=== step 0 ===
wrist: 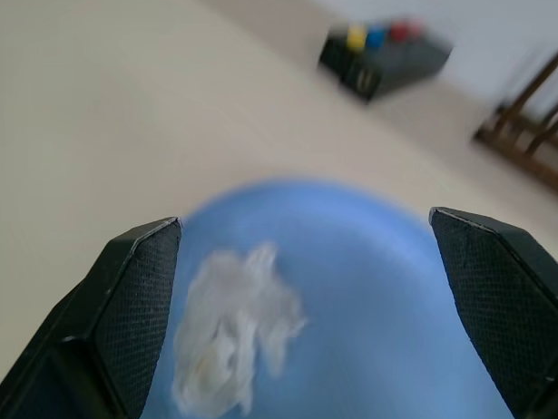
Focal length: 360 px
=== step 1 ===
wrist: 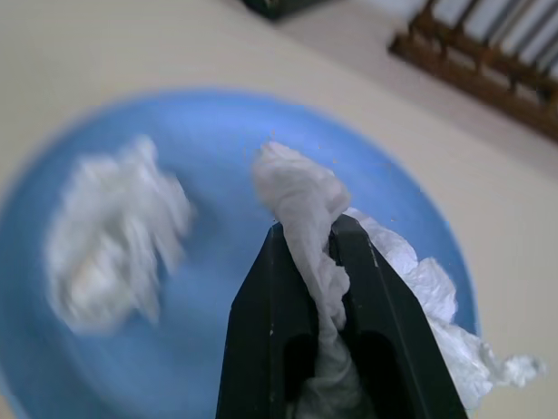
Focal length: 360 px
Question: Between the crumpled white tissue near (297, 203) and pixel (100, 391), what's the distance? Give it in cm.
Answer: 9.4cm.

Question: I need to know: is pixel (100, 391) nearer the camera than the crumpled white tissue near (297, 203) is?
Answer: No.

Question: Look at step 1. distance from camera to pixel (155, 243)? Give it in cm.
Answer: 14.9cm.

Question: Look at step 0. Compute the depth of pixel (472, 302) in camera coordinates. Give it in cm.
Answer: 8.2cm.

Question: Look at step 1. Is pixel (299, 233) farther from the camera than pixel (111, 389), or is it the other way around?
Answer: Pixel (111, 389).

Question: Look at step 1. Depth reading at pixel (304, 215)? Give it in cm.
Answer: 7.6cm.

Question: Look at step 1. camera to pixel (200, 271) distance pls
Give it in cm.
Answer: 15.8cm.

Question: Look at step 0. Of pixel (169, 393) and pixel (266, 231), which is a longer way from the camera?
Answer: Pixel (266, 231).

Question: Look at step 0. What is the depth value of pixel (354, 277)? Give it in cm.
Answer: 20.2cm.

